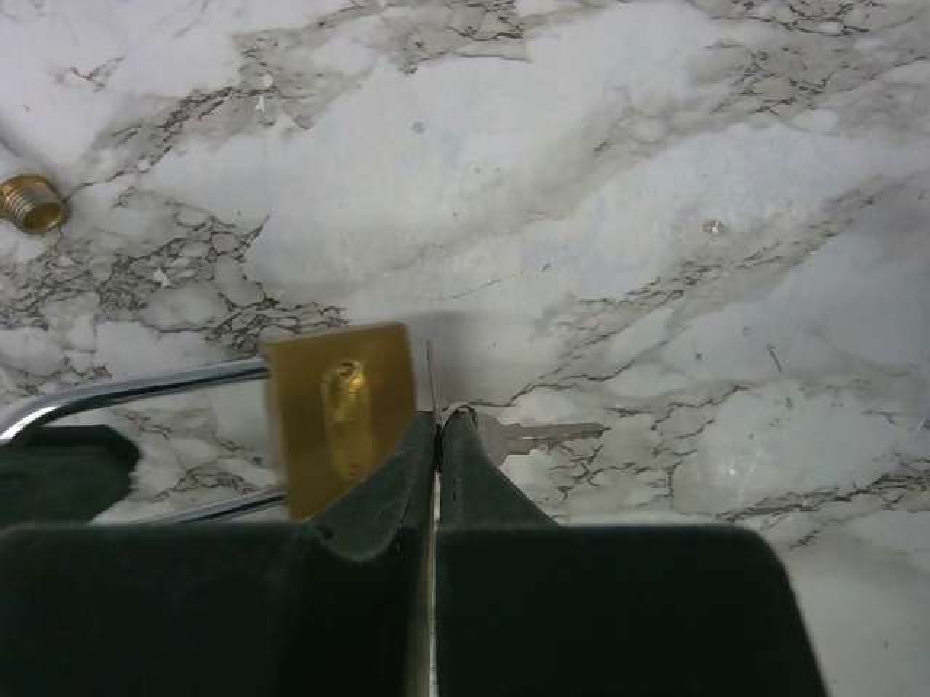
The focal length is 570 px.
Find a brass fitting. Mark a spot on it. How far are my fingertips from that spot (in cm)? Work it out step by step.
Where the fingertips would meet: at (445, 427), depth ~ 14.9 cm
Brass fitting: at (34, 206), depth ~ 23.2 cm
Ahead = object depth - fingertip depth = 23.2 - 14.9 = 8.3 cm
Right of the fingertips ~ -17.3 cm
Down from the fingertips ~ -7.9 cm
Distance = sqrt(ahead**2 + right**2 + down**2) = sqrt(8.3**2 + (-17.3)**2 + (-7.9)**2) = 20.8 cm
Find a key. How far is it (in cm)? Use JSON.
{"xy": [502, 439], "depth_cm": 22.9}
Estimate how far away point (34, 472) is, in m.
0.130
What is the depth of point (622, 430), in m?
0.220
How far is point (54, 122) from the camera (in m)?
0.244
